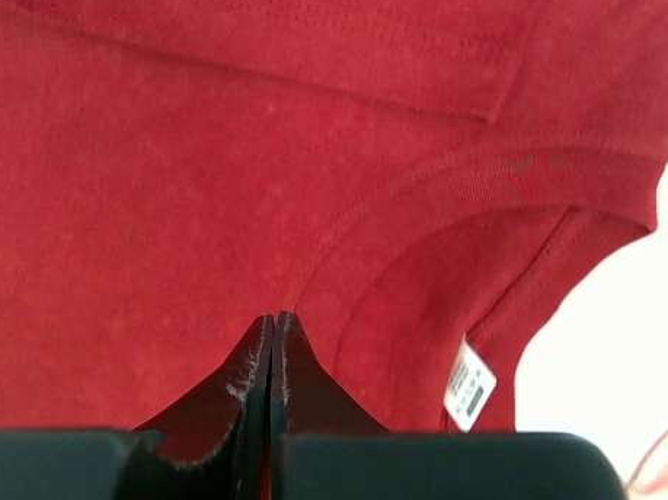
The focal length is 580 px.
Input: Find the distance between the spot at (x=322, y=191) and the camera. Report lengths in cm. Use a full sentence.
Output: The camera is separated from the spot at (x=322, y=191) by 19.0 cm.
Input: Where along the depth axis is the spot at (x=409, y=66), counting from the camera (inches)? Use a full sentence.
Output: The spot at (x=409, y=66) appears at a camera distance of 7.0 in.
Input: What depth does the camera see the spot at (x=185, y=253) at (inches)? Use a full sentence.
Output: In this image, the depth of the spot at (x=185, y=253) is roughly 7.6 in.
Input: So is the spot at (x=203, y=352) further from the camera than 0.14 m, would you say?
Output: Yes.
